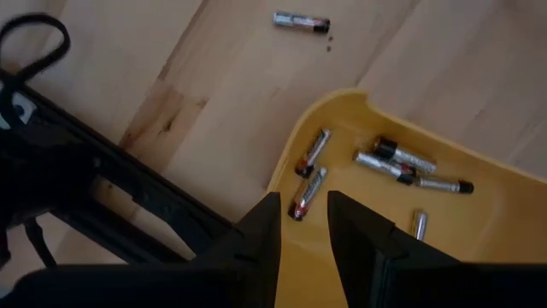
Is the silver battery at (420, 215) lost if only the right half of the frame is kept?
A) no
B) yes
A
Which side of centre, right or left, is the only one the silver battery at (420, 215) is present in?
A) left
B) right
B
